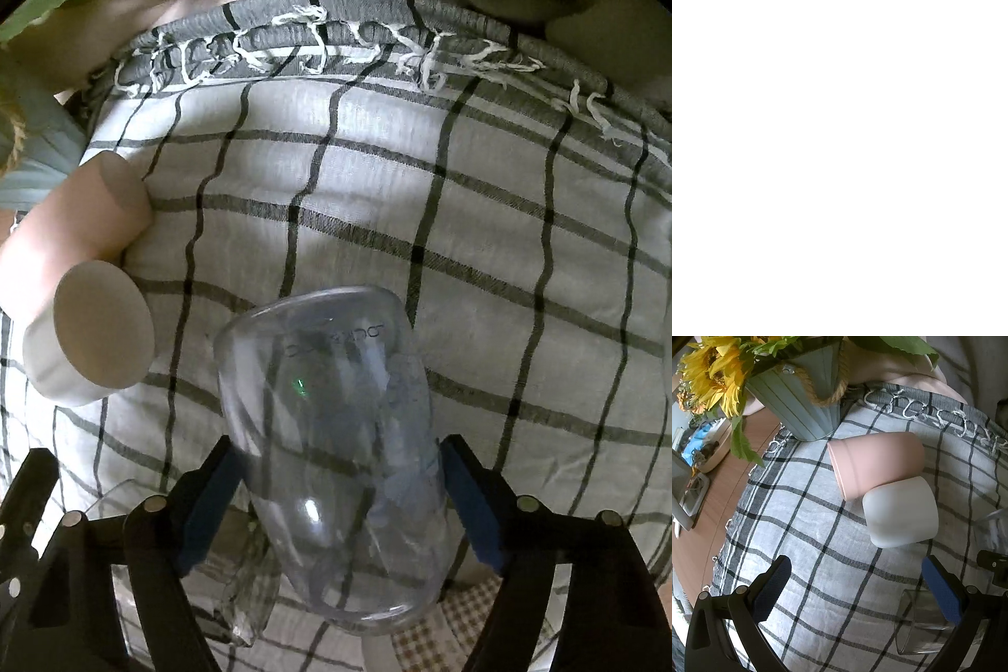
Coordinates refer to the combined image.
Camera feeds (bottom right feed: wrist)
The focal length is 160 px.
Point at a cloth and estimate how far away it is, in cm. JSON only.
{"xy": [806, 517], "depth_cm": 20.6}
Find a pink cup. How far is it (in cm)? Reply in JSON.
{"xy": [876, 462], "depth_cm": 15.4}
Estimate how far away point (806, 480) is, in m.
0.226
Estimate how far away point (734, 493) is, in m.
0.247
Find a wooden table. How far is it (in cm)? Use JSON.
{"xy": [726, 480], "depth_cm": 26.4}
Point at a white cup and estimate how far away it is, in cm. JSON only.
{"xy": [899, 511], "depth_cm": 13.5}
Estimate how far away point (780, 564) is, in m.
0.088
